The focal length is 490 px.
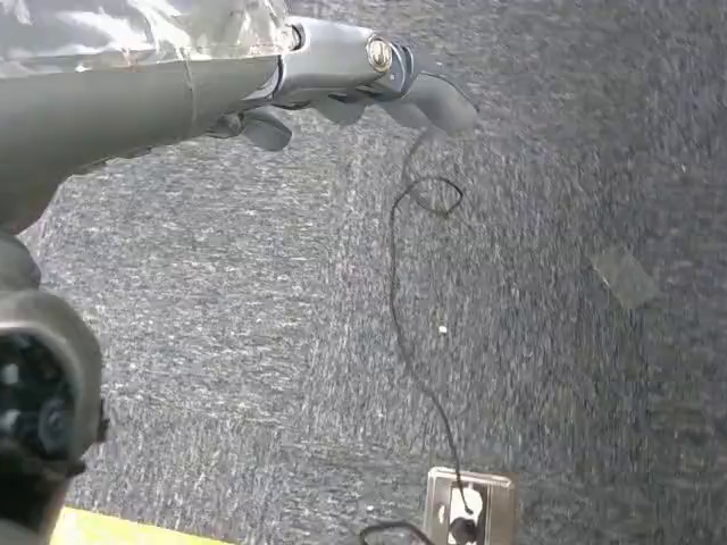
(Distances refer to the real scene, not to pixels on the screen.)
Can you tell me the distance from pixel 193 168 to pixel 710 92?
0.84 metres

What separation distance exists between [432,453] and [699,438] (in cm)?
34.3

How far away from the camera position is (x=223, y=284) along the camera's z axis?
762mm

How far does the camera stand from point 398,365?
2.296 feet

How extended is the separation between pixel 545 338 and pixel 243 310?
0.45 m

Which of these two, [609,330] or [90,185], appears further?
[90,185]

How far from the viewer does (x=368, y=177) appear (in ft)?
2.57

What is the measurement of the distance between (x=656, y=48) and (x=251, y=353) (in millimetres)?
806

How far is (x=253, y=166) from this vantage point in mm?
810

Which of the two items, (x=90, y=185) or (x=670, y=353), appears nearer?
(x=670, y=353)

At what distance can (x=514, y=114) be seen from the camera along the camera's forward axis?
78.4 centimetres

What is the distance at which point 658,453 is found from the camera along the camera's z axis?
0.63 m

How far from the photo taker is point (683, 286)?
0.68 metres

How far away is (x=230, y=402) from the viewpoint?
0.71 meters

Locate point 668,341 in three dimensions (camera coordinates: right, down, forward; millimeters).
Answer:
(416, 94, 666)

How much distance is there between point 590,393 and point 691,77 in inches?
20.79

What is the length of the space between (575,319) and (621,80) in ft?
1.32

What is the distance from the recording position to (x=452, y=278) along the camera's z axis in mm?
725

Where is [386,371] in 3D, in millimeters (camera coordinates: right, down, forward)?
(33, 143, 699)

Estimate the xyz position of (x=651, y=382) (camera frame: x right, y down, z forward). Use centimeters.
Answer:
(38.6, 14.7, 65.3)
